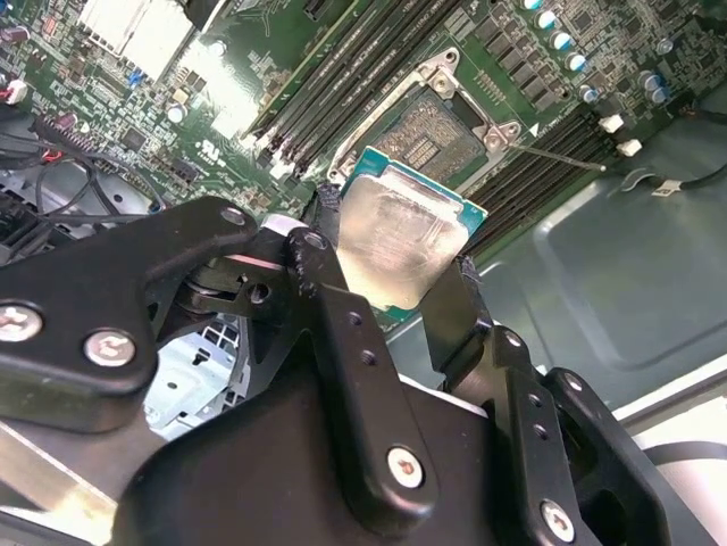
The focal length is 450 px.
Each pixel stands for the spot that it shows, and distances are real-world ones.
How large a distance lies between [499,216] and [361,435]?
254mm

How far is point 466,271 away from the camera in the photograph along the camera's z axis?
5.74 inches

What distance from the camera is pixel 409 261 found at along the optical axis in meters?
0.149

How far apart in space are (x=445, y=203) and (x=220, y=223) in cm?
7.1

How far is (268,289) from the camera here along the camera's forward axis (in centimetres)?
10.7

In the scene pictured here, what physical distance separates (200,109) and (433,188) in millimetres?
179

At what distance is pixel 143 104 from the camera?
0.256 meters

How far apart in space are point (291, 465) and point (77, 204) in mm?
293

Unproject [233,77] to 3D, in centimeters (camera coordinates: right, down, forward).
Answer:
(-7.1, -10.7, 24.8)

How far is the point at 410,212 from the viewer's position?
0.139 m

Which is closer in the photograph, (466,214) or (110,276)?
(110,276)

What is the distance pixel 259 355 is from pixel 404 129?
0.191 metres

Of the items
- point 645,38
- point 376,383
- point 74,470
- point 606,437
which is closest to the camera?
point 74,470

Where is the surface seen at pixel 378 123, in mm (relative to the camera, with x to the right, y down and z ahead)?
(10, -85, 259)

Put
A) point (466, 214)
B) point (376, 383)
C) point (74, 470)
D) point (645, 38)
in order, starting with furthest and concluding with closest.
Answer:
point (645, 38) → point (466, 214) → point (376, 383) → point (74, 470)

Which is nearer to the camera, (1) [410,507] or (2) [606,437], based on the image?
(1) [410,507]

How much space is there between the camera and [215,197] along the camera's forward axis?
0.346 feet

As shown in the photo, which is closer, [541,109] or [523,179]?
[541,109]

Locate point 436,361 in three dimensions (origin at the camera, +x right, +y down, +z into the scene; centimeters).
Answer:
(2.2, 2.7, 13.4)

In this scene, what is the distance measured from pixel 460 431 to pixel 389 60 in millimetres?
212

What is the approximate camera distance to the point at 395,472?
0.060 m

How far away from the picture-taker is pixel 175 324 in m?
0.096

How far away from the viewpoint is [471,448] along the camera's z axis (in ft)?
0.266
